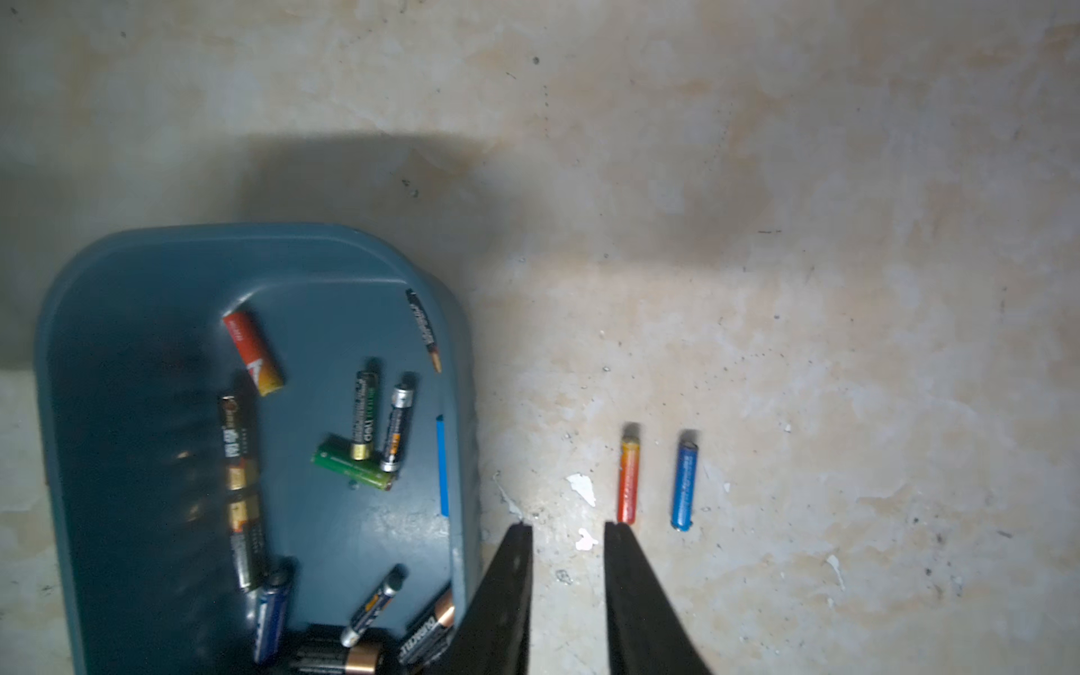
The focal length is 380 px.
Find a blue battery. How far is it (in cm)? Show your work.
Location: (688, 451)
Opposite edges: (680, 530), (688, 442)
Apparent size = sqrt((688 - 680)**2 + (530 - 442)**2) = 88 px
True size ~ 4.4 cm
Depth = focal length * true size / apparent size = 380 * 4.4 / 88 = 19.0 cm
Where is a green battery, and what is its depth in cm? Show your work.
Location: (328, 458)
Opposite edges: (316, 451), (392, 481)
Apparent size = sqrt((392 - 316)**2 + (481 - 451)**2) = 82 px
True size ~ 4.3 cm
Depth = focal length * true size / apparent size = 380 * 4.3 / 82 = 19.9 cm
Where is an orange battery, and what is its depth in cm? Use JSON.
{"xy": [249, 343], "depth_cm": 19.6}
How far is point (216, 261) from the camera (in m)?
0.164
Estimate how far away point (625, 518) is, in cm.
20.0
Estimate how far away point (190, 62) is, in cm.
20.0
